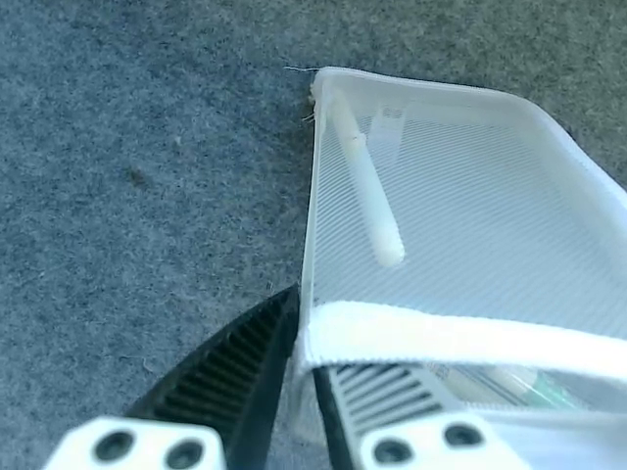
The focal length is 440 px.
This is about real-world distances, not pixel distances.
How much distance lies between the spot at pixel 161,244 and the spot at pixel 144,384, point to point? Answer in a sentence.

It comes to 7.8 centimeters.

the spot at pixel 138,418 vs the spot at pixel 295,211, which is further away
Tell me briefly.

The spot at pixel 295,211, I'd say.

does the spot at pixel 161,244 exceed 58 centimeters in distance from the camera

No

In three-dimensional space, how far apart are the spot at pixel 22,45 and the spot at pixel 295,211? Tell me briefly.

~18.6 centimeters

